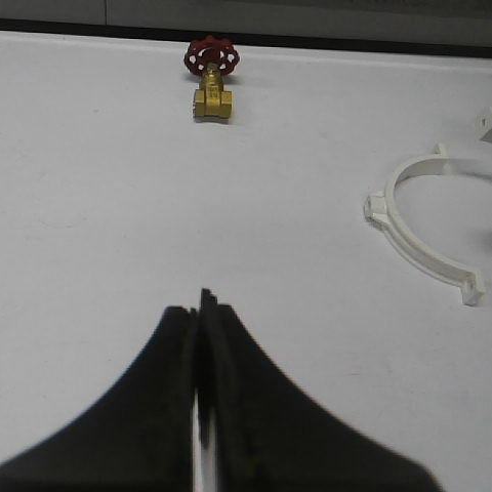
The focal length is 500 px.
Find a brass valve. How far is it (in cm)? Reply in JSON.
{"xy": [210, 58], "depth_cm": 47.9}
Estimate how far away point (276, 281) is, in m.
0.367
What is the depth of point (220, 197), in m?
0.412
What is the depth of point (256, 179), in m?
0.426
